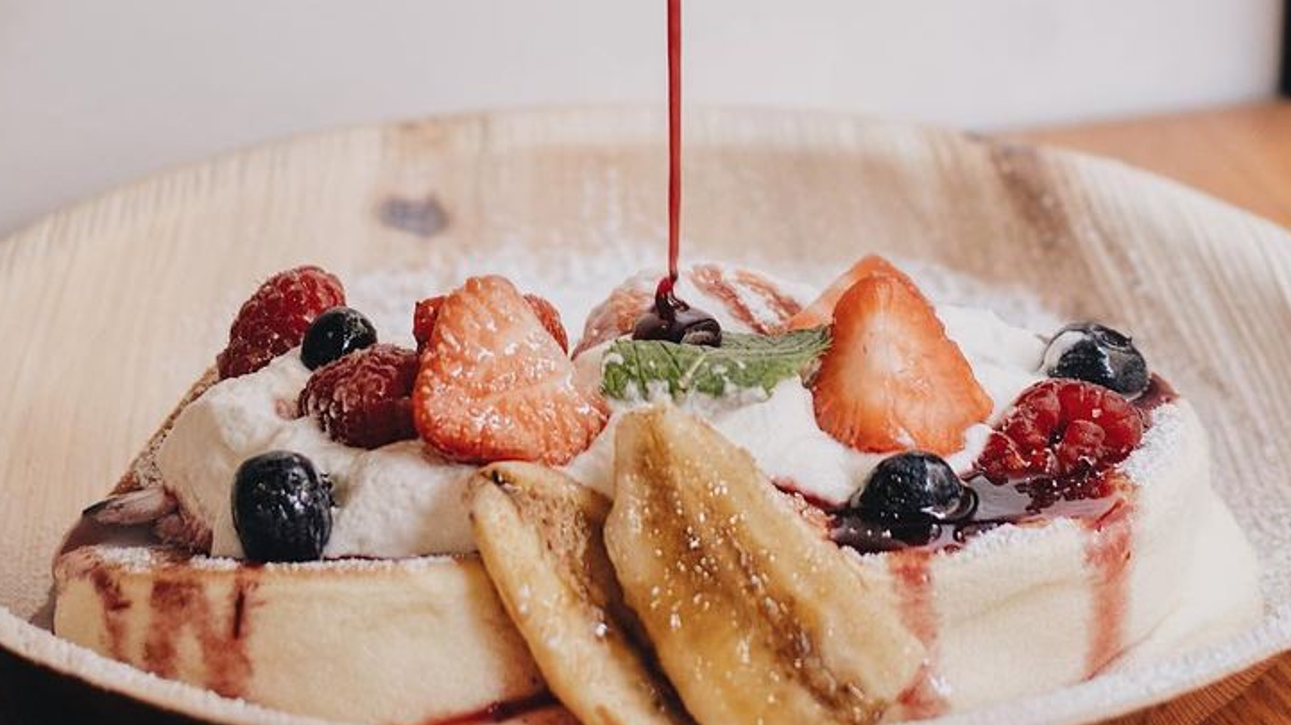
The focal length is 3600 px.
the banana slice near <745, 591> width, estimated:
3 cm
distance camera to the banana slice near <745, 591>:
49 cm
width of the halved strawberry near <498, 382> in scene:
3 cm
